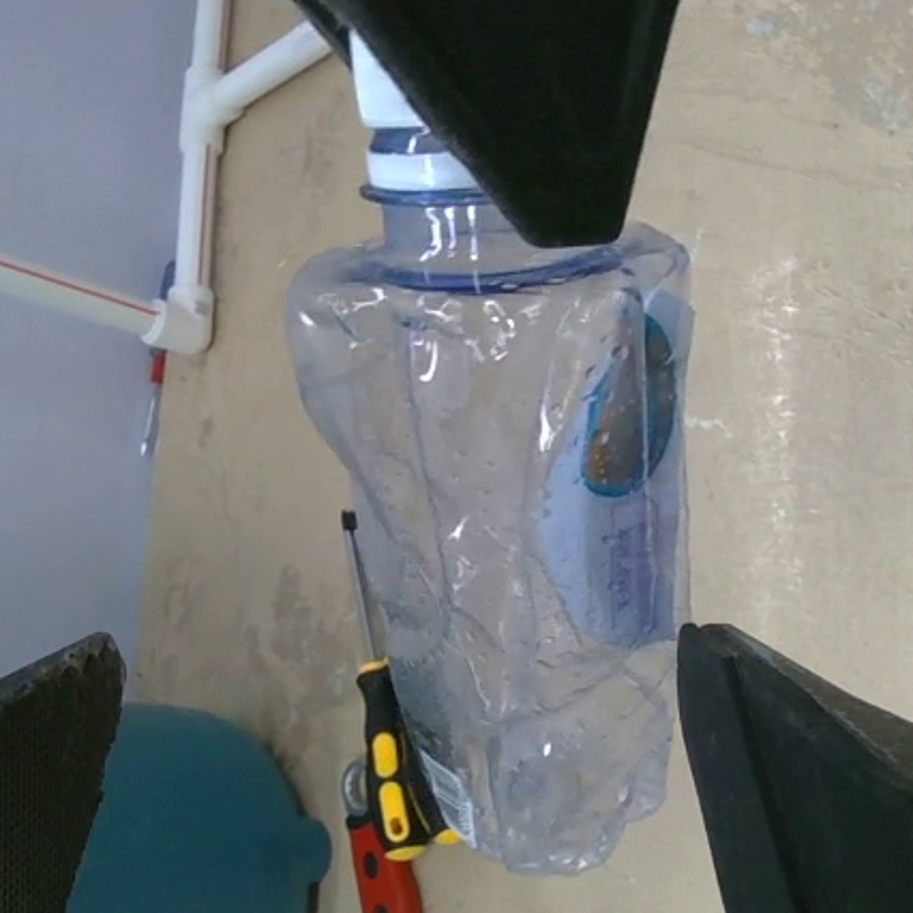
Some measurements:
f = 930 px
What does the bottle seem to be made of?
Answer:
Clear, thin plastic
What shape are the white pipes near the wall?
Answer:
They are long, straight tubes joined by fittings.
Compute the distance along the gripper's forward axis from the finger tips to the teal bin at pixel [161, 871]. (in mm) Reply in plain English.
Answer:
78 millimetres or so.
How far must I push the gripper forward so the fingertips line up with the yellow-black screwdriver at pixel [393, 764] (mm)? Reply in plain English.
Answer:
132 millimetres along the approach axis.
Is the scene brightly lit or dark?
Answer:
Brightly lit
